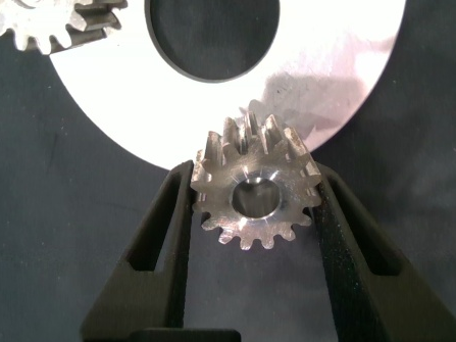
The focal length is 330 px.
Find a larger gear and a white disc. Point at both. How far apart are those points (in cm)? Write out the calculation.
Larger gear: at (256, 177), depth ~ 10.6 cm
White disc: at (156, 108), depth ~ 14.1 cm
Gap in the image plane ~ 4.9 cm
Depth gap = 14.1 - 10.6 = 3.5 cm
Distance = sqrt(gap in the image plane**2 + depth gap**2) = sqrt(4.9**2 + 3.5**2) = 6.0 cm
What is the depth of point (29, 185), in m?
0.17
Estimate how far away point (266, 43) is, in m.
0.13
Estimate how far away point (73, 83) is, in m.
0.14
